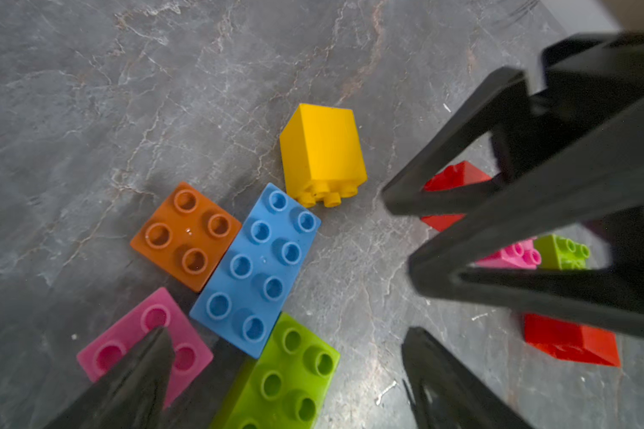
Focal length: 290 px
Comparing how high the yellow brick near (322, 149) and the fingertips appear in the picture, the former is higher.
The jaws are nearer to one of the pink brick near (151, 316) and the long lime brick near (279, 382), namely the long lime brick.
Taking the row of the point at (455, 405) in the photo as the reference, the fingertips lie above it.
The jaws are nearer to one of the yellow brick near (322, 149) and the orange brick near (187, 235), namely the orange brick.
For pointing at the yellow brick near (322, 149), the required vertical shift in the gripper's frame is up.
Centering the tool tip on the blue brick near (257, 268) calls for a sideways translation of 1.3 cm to the left.
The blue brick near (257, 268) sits 12.1 cm from the camera.
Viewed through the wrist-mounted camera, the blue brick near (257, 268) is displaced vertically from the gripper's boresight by 0.5 cm up.
